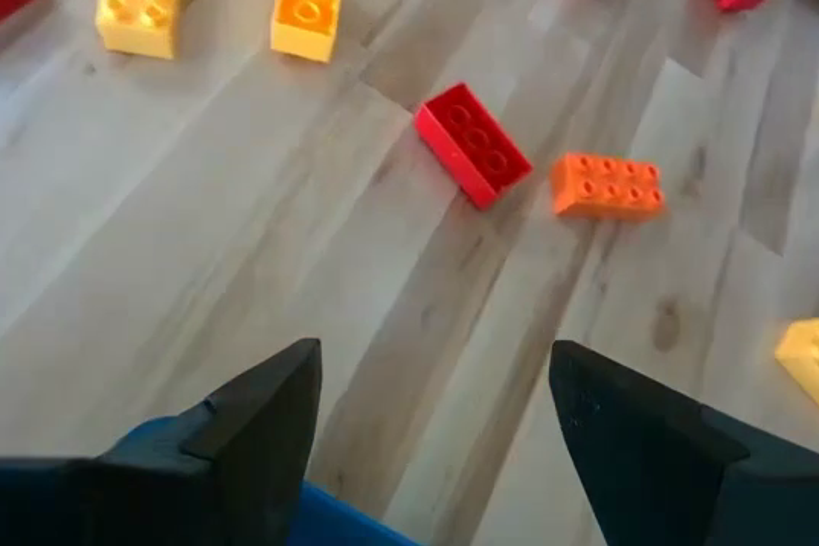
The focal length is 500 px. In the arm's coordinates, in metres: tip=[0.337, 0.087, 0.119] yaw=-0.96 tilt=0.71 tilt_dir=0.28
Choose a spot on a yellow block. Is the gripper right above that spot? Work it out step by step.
Yellow block: at (133, 22)
Spot straight below the gripper: (346, 406)
Offset right in the picture ≈ -0.113 m
Offset up in the picture ≈ 0.175 m
Picture right, in the arm's axes = (cos(yaw), sin(yaw)) = (cos(-0.96), sin(-0.96)) = (0.574, -0.819)
Picture up, in the arm's axes = (-sin(yaw), cos(yaw)) = (0.819, 0.574)
Move = offset right × picture right + offset up × picture up = -0.113 × (0.574, -0.819) + 0.175 × (0.819, 0.574) = (0.078, 0.193) m
New position = tip + move = (0.337, 0.087) + (0.078, 0.193) = (0.415, 0.280) m
Length of the move = √(0.078² + 0.193²) = 0.208 m
Lined up (within 0.02 m)? 0.208 ≥ 0.02, so no
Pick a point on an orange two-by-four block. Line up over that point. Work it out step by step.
Orange two-by-four block: at (604, 188)
Spot straight below the gripper: (346, 406)
Offset right in the picture ≈ 0.140 m
Offset up in the picture ≈ 0.121 m
Picture right, in the arm's axes = (cos(yaw), sin(yaw)) = (cos(-0.96), sin(-0.96)) = (0.574, -0.819)
Picture up, in the arm's axes = (-sin(yaw), cos(yaw)) = (0.819, 0.574)
Move = offset right × picture right + offset up × picture up = 0.140 × (0.574, -0.819) + 0.121 × (0.819, 0.574) = (0.179, -0.045) m
New position = tip + move = (0.337, 0.087) + (0.179, -0.045) = (0.516, 0.042) m
Length of the move = √(0.179² + (-0.045)²) = 0.185 m
Lined up already (within 0.02 m)? 0.185 ≥ 0.02, so no
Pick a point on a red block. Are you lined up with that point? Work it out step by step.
Red block: at (462, 134)
Spot straight below the gripper: (346, 406)
Offset right in the picture ≈ 0.053 m
Offset up in the picture ≈ 0.140 m
Picture right, in the arm's axes = (cos(yaw), sin(yaw)) = (cos(-0.96), sin(-0.96)) = (0.574, -0.819)
Picture up, in the arm's axes = (-sin(yaw), cos(yaw)) = (0.819, 0.574)
Move = offset right × picture right + offset up × picture up = 0.053 × (0.574, -0.819) + 0.140 × (0.819, 0.574) = (0.145, 0.037) m
New position = tip + move = (0.337, 0.087) + (0.145, 0.037) = (0.482, 0.124) m
Length of the move = √(0.145² + 0.037²) = 0.150 m
Lined up (within 0.02 m)? 0.150 ≥ 0.02, so no
